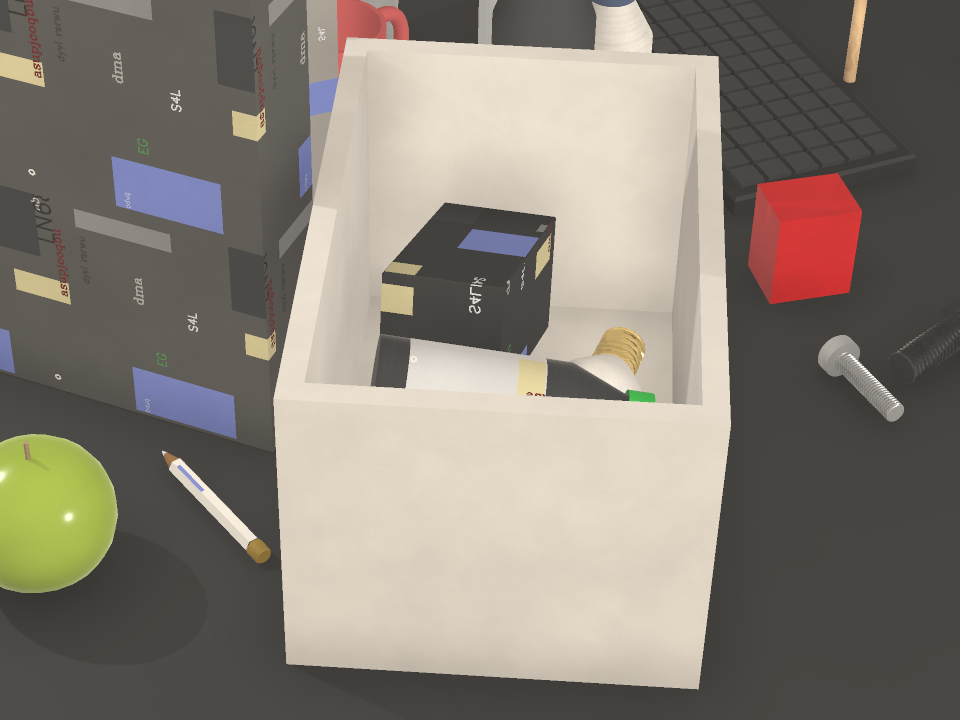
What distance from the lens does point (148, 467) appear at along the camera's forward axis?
1208mm

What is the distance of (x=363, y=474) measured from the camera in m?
1.02

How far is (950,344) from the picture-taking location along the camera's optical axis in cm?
127.0

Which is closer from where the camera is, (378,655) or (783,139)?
(378,655)

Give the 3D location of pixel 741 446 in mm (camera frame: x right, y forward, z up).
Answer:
(142, 1231, -47)

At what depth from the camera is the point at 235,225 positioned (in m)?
1.13

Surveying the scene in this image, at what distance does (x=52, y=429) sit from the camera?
1230mm

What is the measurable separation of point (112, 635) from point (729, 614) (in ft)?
1.00

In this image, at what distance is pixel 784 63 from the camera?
1504 mm

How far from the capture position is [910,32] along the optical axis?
1564 millimetres

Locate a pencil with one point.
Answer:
(218, 509)

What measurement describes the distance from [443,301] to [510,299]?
0.04m

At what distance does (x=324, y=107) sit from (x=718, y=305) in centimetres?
31.8

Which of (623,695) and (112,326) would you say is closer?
(623,695)

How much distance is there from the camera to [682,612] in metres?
1.06

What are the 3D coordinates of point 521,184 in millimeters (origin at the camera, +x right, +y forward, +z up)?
(23, 1263, 98)

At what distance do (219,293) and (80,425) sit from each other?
0.428 ft

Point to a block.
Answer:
(804, 238)

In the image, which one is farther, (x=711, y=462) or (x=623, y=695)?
(x=623, y=695)
